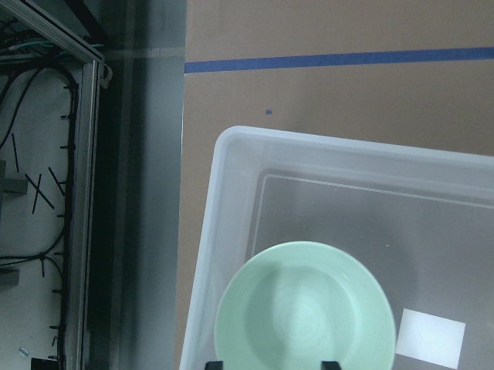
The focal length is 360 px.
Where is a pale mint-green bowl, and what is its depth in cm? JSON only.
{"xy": [302, 306], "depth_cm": 28.9}
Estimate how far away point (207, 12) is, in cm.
32.7
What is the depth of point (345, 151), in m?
0.217
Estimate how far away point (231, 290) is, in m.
0.262
